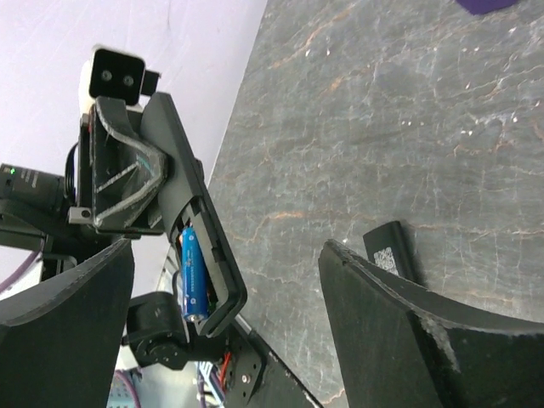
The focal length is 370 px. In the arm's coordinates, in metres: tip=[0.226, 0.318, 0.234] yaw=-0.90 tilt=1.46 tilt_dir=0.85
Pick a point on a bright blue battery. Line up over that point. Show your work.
Bright blue battery: at (195, 308)
Spot straight below the gripper: (497, 306)
Gap right in the picture ≈ -0.017 m
Gap up in the picture ≈ -0.023 m
Picture right, in the arm's axes = (cos(yaw), sin(yaw)) = (cos(-0.90), sin(-0.90)) = (0.622, -0.783)
Picture up, in the arm's axes = (-sin(yaw), cos(yaw)) = (0.783, 0.622)
Move = gap right × picture right + gap up × picture up = -0.017 × (0.622, -0.783) + (-0.023) × (0.783, 0.622) = (-0.029, -0.001) m
Goal = tip + move = (0.226, 0.318) + (-0.029, -0.001) = (0.197, 0.317) m
Distance to move = √((-0.029)² + (-0.001)²) = 0.029 m
Already lined up (within 0.02 m)? 0.029 ≥ 0.02, so no
